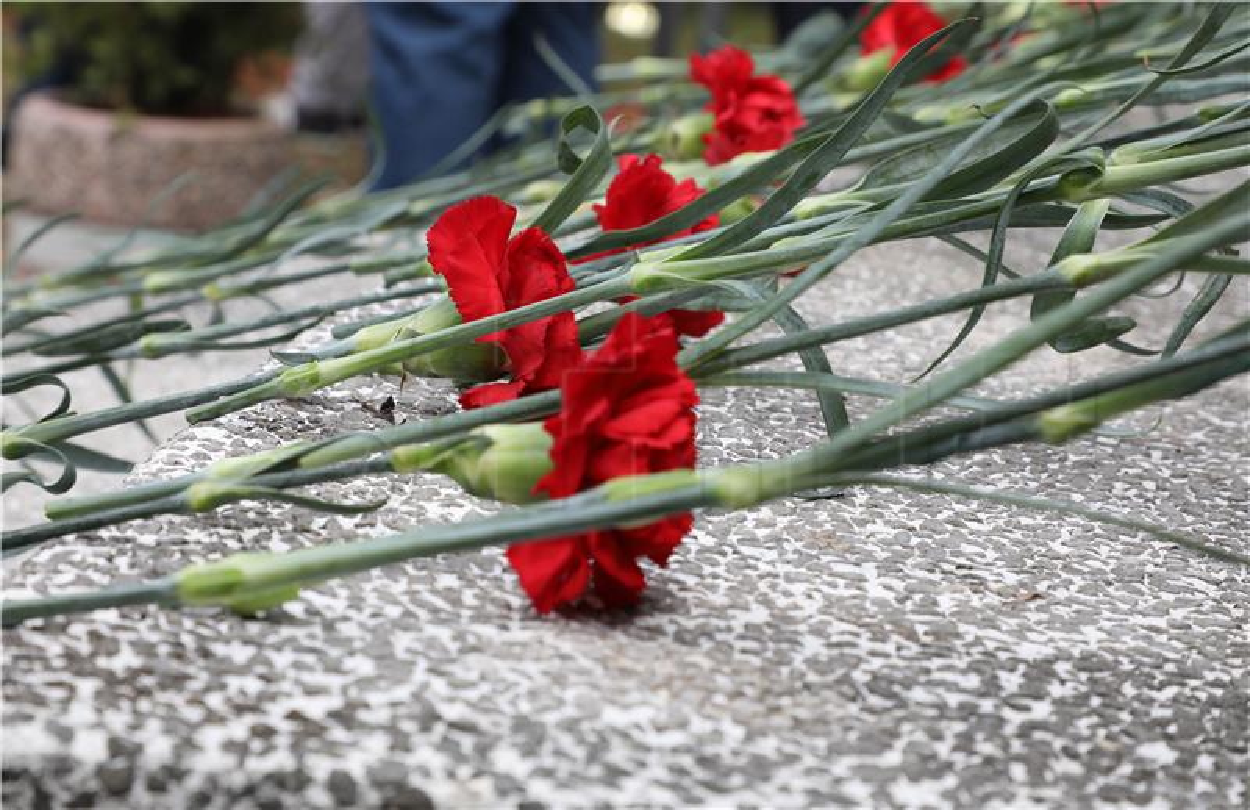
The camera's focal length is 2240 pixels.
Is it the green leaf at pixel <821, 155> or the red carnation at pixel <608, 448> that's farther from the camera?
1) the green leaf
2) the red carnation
1) the green leaf

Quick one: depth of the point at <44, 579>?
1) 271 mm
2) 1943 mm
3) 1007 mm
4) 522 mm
4) 522 mm

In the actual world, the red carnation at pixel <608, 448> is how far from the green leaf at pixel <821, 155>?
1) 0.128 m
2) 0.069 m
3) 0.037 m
1) 0.128 m

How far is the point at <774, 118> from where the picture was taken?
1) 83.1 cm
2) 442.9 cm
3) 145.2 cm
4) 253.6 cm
1) 83.1 cm

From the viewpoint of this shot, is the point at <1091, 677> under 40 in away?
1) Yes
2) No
1) Yes

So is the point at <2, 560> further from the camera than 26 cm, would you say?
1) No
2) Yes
2) Yes

